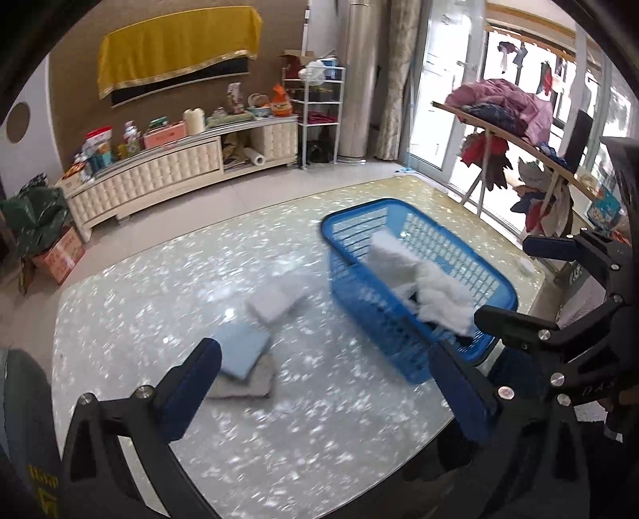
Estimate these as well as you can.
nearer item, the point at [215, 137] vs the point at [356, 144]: the point at [215, 137]
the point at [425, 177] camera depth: 1.92 m
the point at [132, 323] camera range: 0.32 m
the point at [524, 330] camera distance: 0.09 m
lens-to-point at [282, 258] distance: 0.46 m
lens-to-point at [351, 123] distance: 1.71 m
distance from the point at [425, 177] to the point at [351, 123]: 0.79 m
